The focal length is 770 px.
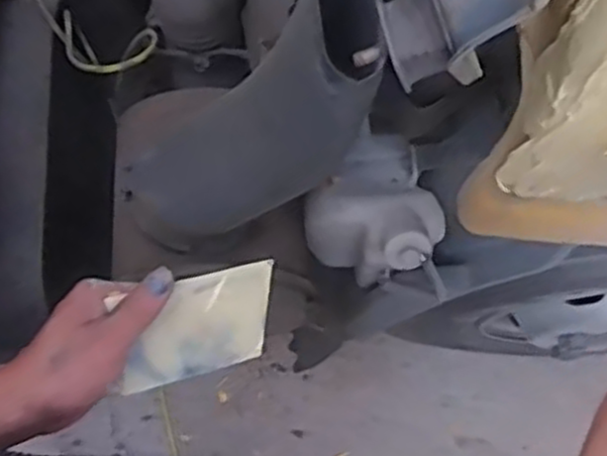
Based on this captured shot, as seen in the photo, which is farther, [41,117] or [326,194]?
[41,117]

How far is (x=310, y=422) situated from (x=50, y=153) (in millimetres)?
768

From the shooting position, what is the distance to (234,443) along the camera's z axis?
147.9 cm

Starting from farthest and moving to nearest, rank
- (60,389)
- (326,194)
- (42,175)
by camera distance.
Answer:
(42,175), (326,194), (60,389)

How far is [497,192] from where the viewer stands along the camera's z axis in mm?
554

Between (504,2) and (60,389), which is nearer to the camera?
(504,2)

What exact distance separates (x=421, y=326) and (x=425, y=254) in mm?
413

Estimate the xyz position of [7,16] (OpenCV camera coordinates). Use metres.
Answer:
(-0.405, -0.289, 1.033)

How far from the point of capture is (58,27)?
40.14 inches

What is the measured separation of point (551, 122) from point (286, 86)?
1.174 ft

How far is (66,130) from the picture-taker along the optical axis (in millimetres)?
1009

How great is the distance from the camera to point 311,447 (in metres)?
1.47

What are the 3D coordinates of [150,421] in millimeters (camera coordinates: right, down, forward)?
(-298, 376, 1480)

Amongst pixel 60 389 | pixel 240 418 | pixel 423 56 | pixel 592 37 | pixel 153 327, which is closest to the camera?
pixel 592 37

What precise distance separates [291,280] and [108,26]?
578mm

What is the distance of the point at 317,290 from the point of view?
1010 millimetres

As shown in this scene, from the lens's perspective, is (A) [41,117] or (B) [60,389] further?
(A) [41,117]

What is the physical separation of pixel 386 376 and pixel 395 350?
5.5cm

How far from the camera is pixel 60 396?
1.631ft

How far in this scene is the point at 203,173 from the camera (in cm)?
84.7

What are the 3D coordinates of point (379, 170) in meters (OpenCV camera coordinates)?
(0.081, -0.062, 0.823)

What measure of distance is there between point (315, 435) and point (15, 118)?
835 millimetres

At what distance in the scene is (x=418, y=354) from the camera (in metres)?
1.52
